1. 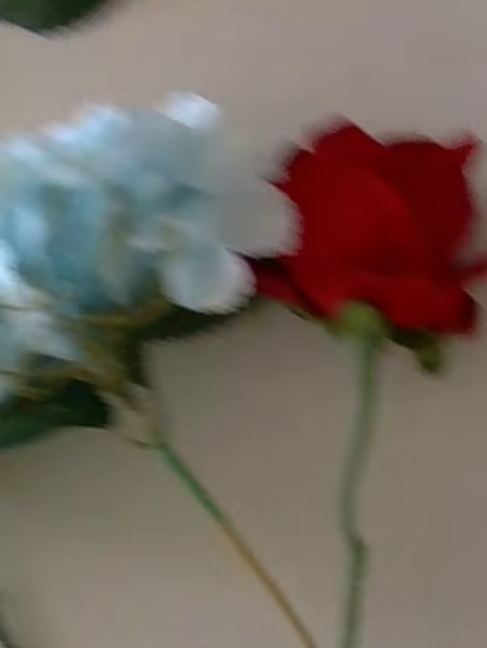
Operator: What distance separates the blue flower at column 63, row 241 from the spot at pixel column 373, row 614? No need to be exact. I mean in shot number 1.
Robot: 7 in
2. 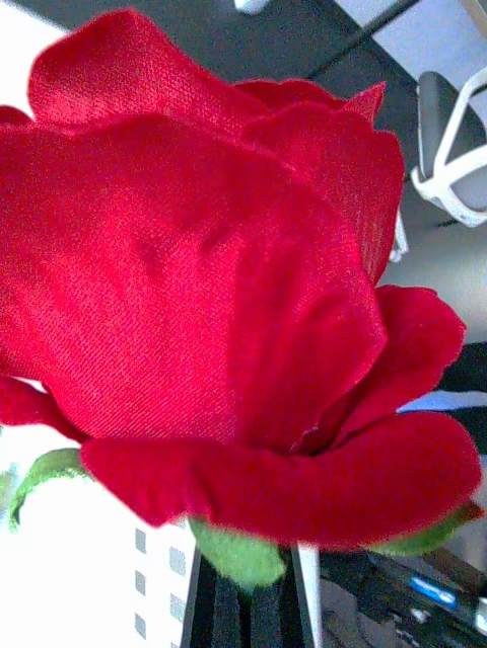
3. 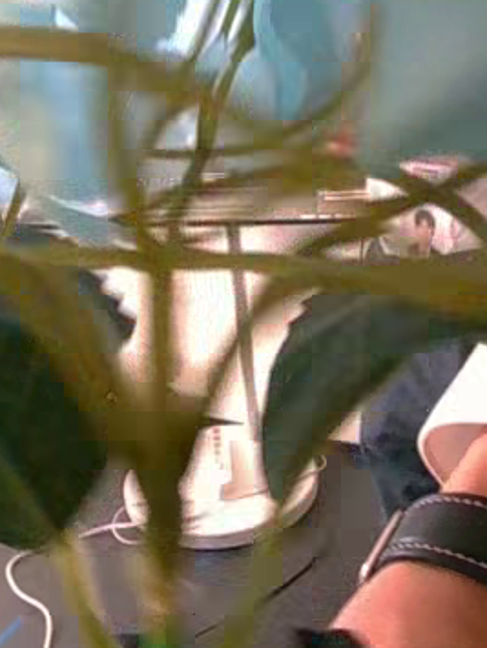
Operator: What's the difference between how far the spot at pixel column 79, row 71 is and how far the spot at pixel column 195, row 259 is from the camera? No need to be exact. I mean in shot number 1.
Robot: 4 in
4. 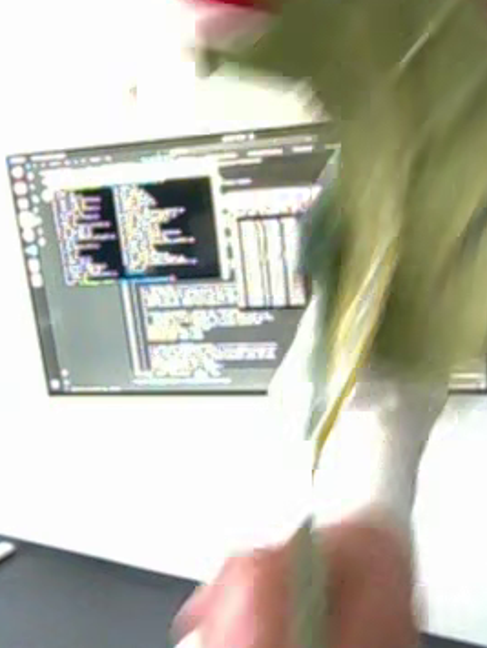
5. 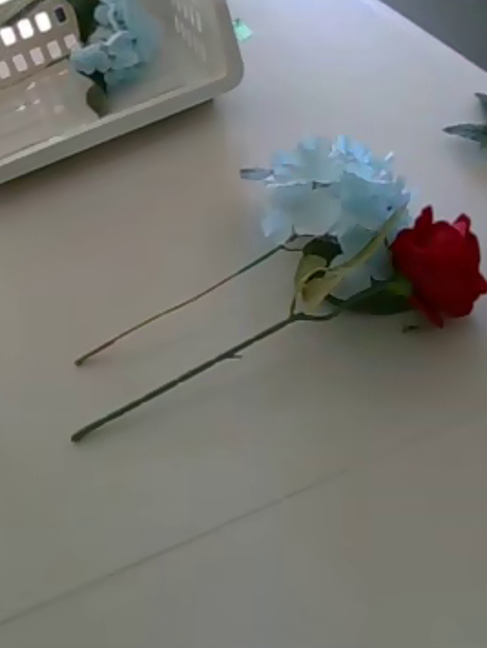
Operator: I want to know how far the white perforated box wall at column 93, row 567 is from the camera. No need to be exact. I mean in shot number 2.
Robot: 10 in
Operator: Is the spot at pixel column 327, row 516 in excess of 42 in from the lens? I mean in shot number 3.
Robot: yes
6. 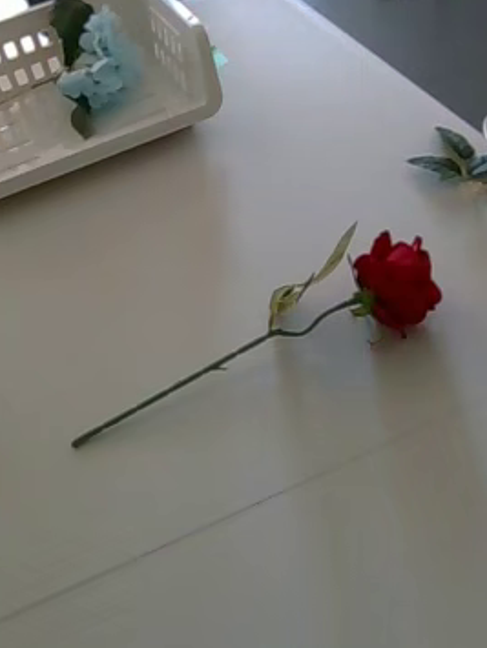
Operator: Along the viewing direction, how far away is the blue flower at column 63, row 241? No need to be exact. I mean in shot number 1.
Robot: 9 in
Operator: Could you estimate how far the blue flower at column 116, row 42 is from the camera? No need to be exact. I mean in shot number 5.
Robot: 33 in
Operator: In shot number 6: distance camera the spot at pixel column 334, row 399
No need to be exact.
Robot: 24 in
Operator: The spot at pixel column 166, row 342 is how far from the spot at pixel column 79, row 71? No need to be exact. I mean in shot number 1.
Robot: 5 in
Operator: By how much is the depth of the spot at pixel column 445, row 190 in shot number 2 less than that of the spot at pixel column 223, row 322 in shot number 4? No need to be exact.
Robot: 14 in
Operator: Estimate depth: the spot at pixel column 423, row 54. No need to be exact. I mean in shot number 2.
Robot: 82 in
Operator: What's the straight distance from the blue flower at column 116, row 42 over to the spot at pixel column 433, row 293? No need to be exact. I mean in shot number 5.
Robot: 21 in
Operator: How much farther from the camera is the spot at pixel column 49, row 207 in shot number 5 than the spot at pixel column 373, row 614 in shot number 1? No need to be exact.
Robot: 19 in
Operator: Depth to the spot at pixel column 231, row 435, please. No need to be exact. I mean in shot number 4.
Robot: 86 in
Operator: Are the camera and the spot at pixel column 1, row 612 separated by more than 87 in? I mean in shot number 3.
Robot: no
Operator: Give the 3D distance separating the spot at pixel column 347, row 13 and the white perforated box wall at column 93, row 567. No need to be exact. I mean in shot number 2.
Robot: 95 in
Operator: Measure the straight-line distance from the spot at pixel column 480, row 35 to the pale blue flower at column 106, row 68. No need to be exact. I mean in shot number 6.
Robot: 75 in
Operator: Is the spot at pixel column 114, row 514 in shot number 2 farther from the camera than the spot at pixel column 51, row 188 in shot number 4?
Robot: no
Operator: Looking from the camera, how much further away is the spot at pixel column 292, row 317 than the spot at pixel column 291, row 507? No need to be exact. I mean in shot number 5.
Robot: 4 in
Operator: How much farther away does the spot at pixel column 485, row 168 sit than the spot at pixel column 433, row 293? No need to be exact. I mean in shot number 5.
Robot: 5 in
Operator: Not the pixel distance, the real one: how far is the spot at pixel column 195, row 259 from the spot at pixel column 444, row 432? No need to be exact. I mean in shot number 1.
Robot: 5 in
